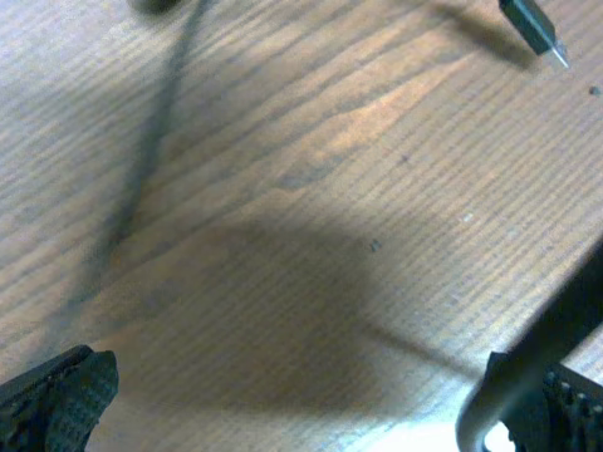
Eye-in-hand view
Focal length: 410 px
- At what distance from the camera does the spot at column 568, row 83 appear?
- About 17.8cm.
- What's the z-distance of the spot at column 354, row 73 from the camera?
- The spot at column 354, row 73 sits about 18.8cm away.
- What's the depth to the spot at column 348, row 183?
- It's roughly 17.6cm from the lens.
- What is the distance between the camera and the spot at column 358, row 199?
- Its depth is about 17.4cm.
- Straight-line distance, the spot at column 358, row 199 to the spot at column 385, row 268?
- 3.1cm or so.
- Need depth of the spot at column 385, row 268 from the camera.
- 16.6cm, roughly.
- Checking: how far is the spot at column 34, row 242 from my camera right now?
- Its depth is about 18.2cm.
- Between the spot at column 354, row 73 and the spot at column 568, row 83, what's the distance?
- Approximately 9.4cm.
